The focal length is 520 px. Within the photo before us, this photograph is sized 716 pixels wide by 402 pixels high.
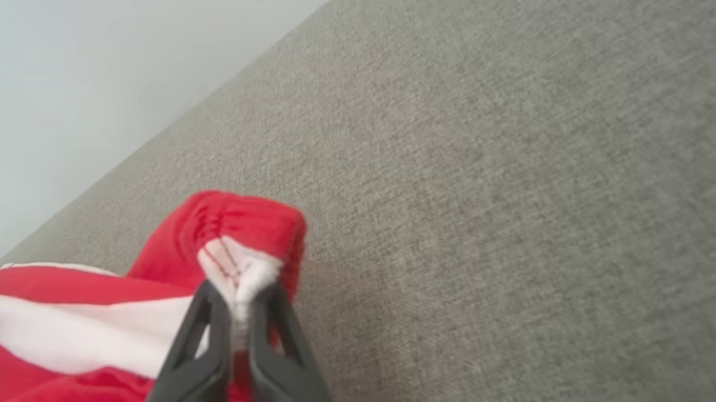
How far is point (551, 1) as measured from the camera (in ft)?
0.516

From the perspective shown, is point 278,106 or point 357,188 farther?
point 278,106

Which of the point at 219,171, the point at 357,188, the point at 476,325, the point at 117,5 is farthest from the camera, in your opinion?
the point at 117,5

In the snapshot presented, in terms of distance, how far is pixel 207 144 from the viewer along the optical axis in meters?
0.225

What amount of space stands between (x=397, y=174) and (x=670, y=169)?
0.196 ft

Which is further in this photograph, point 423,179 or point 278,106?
point 278,106

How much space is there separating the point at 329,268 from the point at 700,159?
0.080 m

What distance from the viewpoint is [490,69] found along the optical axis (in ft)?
0.502

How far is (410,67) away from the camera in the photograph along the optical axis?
175 millimetres

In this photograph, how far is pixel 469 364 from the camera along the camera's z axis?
105 mm

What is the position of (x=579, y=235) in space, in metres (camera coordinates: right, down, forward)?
(0.043, 0.007, 0.111)

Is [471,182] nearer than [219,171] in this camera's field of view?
Yes

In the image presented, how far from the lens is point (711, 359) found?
8.9 cm

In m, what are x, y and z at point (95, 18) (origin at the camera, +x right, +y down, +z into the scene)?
(-0.213, -0.151, 0.401)

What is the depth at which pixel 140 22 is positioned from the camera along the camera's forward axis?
1.342 ft

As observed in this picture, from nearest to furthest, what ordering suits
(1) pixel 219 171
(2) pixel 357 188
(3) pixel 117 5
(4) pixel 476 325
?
(4) pixel 476 325 < (2) pixel 357 188 < (1) pixel 219 171 < (3) pixel 117 5

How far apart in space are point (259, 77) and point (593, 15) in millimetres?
137

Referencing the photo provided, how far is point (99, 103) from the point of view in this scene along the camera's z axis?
455mm

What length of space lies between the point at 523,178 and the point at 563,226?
1.6 cm

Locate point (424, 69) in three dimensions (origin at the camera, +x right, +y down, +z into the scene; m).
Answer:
(0.020, -0.040, 0.169)

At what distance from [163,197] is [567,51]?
163 millimetres

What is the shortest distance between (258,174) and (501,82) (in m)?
0.082

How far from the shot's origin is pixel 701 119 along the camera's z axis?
11.3cm
